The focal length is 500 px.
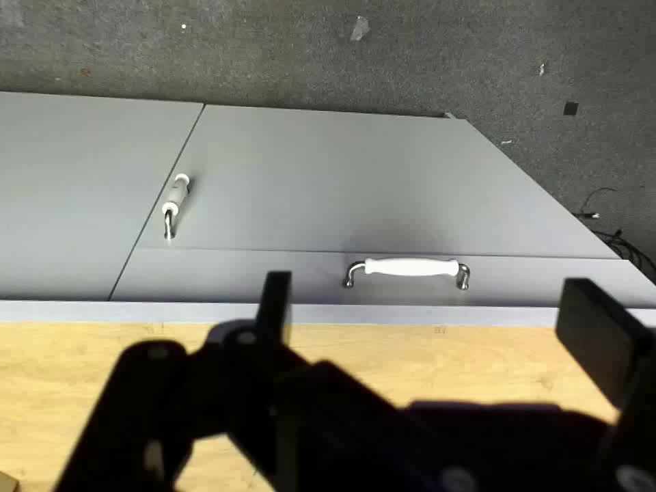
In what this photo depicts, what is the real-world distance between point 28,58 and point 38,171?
2.075 ft

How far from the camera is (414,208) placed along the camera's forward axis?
0.747 metres

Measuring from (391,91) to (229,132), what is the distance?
528 millimetres

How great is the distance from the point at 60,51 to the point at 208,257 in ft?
3.037

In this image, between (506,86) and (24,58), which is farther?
(506,86)

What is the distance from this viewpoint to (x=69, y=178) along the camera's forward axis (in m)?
0.727

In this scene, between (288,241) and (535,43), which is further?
(535,43)

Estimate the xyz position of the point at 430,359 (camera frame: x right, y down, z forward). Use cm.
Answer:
(9.9, 10.9, 48.6)

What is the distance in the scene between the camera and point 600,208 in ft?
5.275

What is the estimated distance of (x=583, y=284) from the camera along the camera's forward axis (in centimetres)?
14.9

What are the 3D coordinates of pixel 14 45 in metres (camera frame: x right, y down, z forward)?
(-0.739, -0.473, 1.170)

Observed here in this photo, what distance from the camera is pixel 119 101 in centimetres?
110.6

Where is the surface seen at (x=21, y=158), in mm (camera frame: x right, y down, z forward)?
(-476, -135, 771)

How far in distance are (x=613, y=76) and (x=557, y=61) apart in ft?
0.600

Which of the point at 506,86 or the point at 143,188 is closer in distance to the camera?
the point at 143,188

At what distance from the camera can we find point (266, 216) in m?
0.676

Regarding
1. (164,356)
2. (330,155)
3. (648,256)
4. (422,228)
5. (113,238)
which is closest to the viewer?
(164,356)

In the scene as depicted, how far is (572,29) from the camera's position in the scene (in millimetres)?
1321

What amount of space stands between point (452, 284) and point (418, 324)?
120 millimetres

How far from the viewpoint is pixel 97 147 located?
84.5cm

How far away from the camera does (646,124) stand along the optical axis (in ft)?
4.870

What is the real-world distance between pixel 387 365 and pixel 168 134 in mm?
664

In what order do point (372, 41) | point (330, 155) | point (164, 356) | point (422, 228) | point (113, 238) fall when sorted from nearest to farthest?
point (164, 356) < point (113, 238) < point (422, 228) < point (330, 155) < point (372, 41)
